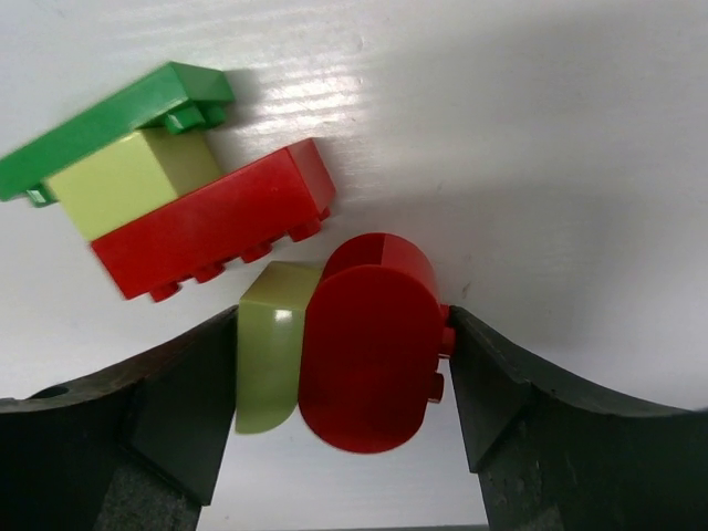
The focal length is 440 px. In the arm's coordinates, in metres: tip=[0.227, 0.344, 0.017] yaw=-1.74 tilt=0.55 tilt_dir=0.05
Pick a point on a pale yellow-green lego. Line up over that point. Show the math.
Pale yellow-green lego: at (138, 174)
Spot straight below the gripper: (346, 318)
Error right in the image ≈ -0.048 m
Error up in the image ≈ 0.053 m
Image right, in the arm's axes = (cos(yaw), sin(yaw)) = (cos(-1.74), sin(-1.74)) = (-0.168, -0.986)
Image up, in the arm's axes = (-sin(yaw), cos(yaw)) = (0.986, -0.168)
Move = error right × image right + error up × image up = -0.048 × (-0.168, -0.986) + 0.053 × (0.986, -0.168) = (0.060, 0.038) m
Goal = tip + move = (0.227, 0.344) + (0.060, 0.038) = (0.287, 0.382) m
Length of the move = √(0.060² + 0.038²) = 0.071 m
Lined up to begin with (within 0.02 m)? 0.071 ≥ 0.02, so no
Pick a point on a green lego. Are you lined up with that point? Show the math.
Green lego: at (180, 96)
Spot straight below the gripper: (346, 318)
Error right in the image ≈ -0.034 m
Error up in the image ≈ 0.071 m
Image right, in the arm's axes = (cos(yaw), sin(yaw)) = (cos(-1.74), sin(-1.74)) = (-0.168, -0.986)
Image up, in the arm's axes = (-sin(yaw), cos(yaw)) = (0.986, -0.168)
Move = error right × image right + error up × image up = -0.034 × (-0.168, -0.986) + 0.071 × (0.986, -0.168) = (0.076, 0.022) m
Goal = tip + move = (0.227, 0.344) + (0.076, 0.022) = (0.303, 0.366) m
Length of the move = √(0.076² + 0.022²) = 0.079 m
Lined up (within 0.02 m)? 0.079 ≥ 0.02, so no
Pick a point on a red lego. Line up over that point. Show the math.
Red lego: at (279, 196)
Spot straight below the gripper: (346, 318)
Error right in the image ≈ -0.011 m
Error up in the image ≈ 0.047 m
Image right, in the arm's axes = (cos(yaw), sin(yaw)) = (cos(-1.74), sin(-1.74)) = (-0.168, -0.986)
Image up, in the arm's axes = (-sin(yaw), cos(yaw)) = (0.986, -0.168)
Move = error right × image right + error up × image up = -0.011 × (-0.168, -0.986) + 0.047 × (0.986, -0.168) = (0.048, 0.003) m
Goal = tip + move = (0.227, 0.344) + (0.048, 0.003) = (0.275, 0.347) m
Length of the move = √(0.048² + 0.003²) = 0.048 m
Lined up to begin with (within 0.02 m)? 0.048 ≥ 0.02, so no
